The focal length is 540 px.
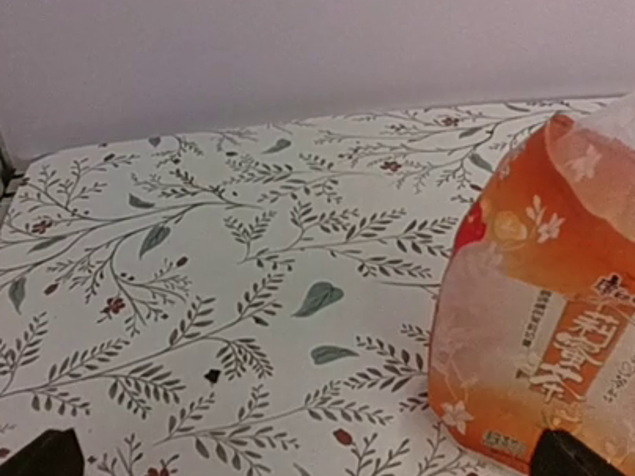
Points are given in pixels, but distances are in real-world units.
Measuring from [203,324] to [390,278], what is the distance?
0.109 meters

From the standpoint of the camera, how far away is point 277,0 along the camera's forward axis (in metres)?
0.407

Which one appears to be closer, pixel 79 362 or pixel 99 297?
pixel 79 362

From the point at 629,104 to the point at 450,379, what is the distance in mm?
123

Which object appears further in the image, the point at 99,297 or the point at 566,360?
the point at 99,297

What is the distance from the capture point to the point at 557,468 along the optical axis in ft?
0.283

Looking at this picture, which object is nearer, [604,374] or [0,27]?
[604,374]

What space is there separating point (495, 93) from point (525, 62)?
45mm

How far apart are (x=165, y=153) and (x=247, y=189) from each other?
3.61 inches

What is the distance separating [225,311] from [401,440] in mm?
119

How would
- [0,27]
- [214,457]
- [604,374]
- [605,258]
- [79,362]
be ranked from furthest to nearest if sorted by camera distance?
[0,27], [79,362], [214,457], [604,374], [605,258]

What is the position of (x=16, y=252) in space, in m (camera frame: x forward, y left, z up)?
(0.327, 0.205, -0.013)

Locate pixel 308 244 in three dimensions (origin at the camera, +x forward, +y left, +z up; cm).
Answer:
(33.1, 0.5, -0.4)

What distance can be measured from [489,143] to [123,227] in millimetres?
290

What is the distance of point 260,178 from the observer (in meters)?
0.387

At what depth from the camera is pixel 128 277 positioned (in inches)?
12.21

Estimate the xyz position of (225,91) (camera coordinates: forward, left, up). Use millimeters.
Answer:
(449, 80, 127)

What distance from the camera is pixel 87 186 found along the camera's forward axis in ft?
1.266

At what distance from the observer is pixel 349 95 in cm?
47.4

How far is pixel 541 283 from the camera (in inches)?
5.64

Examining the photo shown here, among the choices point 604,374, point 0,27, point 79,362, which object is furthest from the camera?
point 0,27

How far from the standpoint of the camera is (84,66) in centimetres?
40.7

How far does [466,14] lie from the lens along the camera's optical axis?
0.443 meters
